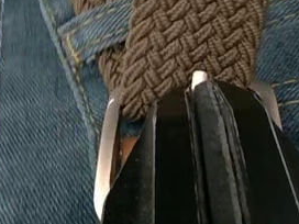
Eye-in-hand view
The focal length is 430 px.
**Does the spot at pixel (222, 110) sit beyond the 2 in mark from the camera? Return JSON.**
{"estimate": true}

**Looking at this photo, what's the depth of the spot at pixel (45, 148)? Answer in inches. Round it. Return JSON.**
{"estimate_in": 5}

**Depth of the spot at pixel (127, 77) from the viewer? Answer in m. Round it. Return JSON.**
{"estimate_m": 0.10}

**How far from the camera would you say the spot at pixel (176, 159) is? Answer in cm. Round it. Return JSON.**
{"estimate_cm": 7}

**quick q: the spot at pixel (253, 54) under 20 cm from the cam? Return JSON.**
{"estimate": true}

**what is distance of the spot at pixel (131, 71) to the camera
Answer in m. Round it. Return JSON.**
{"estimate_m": 0.10}

